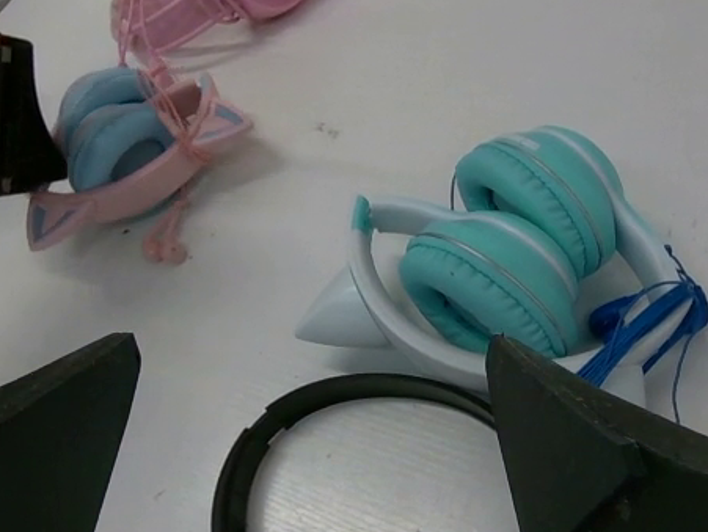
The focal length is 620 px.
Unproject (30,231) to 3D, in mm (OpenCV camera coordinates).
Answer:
(-221, -24, 412)

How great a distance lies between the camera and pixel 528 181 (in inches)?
11.29

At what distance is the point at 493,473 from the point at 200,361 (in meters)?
0.19

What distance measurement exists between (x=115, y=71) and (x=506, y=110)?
285 mm

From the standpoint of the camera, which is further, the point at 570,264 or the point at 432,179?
the point at 432,179

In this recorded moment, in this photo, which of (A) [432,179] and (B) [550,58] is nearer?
(A) [432,179]

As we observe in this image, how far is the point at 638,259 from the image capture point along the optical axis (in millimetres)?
291

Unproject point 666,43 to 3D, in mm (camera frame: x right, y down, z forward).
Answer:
(206, -147, 412)

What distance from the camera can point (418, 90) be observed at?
45.5cm

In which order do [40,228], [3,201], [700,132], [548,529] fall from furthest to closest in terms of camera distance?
[3,201] → [40,228] → [700,132] → [548,529]

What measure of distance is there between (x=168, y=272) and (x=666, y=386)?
312 millimetres

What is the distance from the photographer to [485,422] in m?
0.30

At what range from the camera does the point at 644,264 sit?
0.29 meters

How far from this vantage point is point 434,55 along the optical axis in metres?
0.47

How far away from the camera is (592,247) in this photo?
28.7cm

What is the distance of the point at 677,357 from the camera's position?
29.8 cm

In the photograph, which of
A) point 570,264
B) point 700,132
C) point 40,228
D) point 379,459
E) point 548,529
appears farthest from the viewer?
point 40,228

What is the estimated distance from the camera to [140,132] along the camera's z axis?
1.385 feet

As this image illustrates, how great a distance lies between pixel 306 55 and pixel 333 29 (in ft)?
0.12

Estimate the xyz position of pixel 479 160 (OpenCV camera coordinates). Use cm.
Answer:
(6.2, -5.3, 31.1)

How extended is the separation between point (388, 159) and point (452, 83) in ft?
0.26

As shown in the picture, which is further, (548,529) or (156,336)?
(156,336)

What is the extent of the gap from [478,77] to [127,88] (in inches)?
10.03
